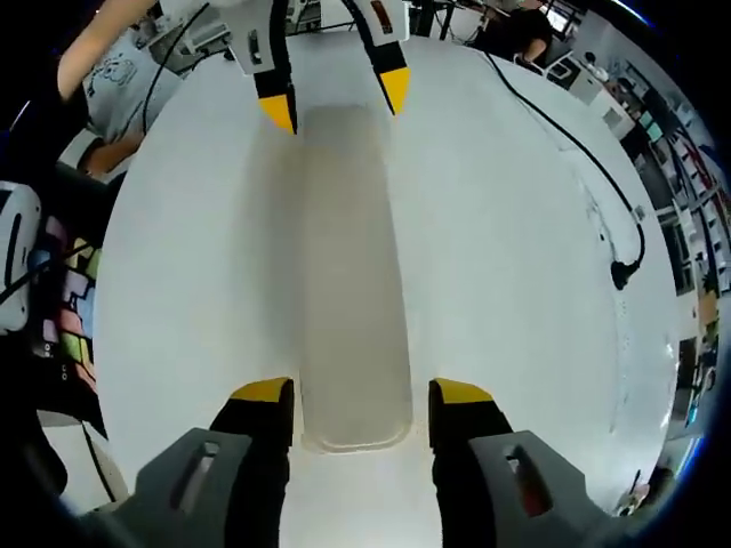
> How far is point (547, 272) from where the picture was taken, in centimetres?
approx. 16.3 centimetres
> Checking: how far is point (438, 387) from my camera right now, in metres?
approx. 0.094 metres
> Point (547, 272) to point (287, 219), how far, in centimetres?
approx. 21.6 centimetres
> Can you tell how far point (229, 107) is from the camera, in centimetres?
approx. 19.9 centimetres
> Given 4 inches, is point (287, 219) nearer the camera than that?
no
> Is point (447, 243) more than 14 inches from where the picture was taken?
no
